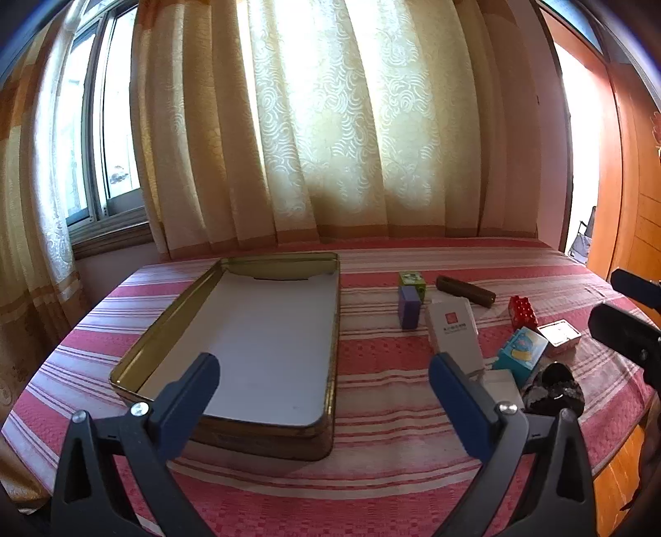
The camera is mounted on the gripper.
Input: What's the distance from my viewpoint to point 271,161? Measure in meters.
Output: Approximately 0.460 m
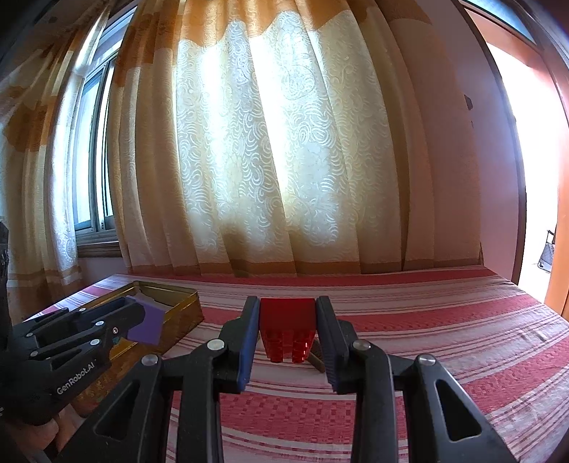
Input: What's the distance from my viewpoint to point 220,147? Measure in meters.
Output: Approximately 0.516 m
